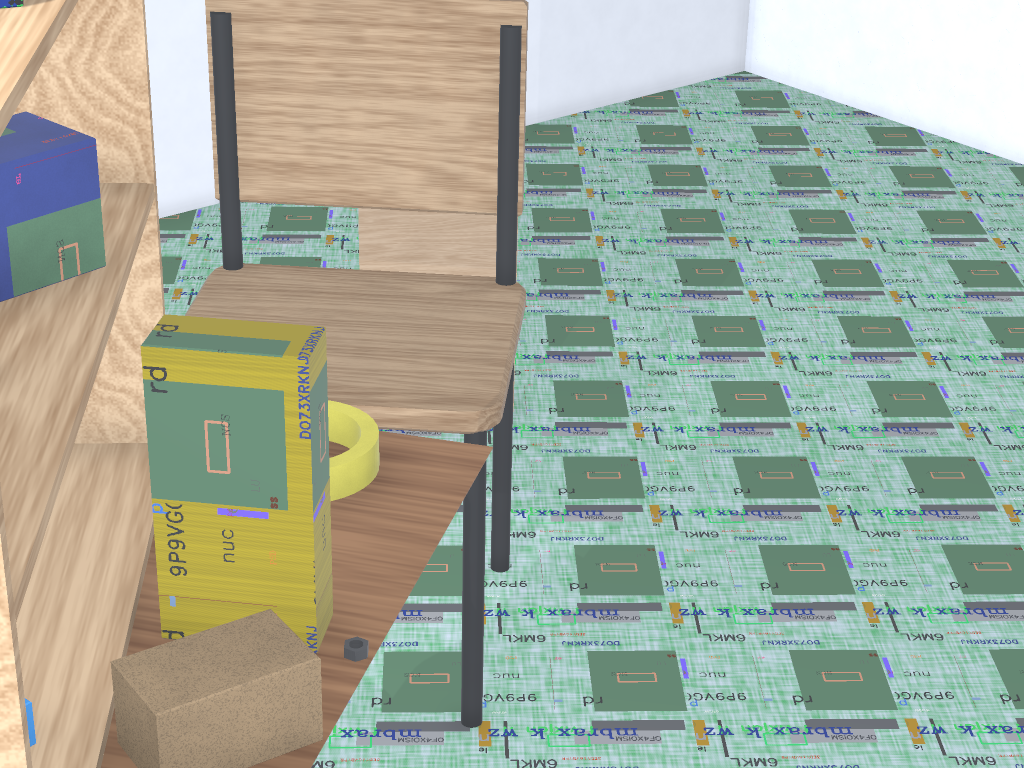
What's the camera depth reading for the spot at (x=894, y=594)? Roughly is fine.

279 centimeters

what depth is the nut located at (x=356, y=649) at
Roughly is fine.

104 centimeters

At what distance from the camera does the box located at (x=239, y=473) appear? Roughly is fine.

101 centimeters

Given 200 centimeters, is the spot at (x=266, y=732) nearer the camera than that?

yes

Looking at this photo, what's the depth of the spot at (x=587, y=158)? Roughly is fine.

444 centimeters

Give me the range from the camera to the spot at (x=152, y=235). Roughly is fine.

118 centimeters

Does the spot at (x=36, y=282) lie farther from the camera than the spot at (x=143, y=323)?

no

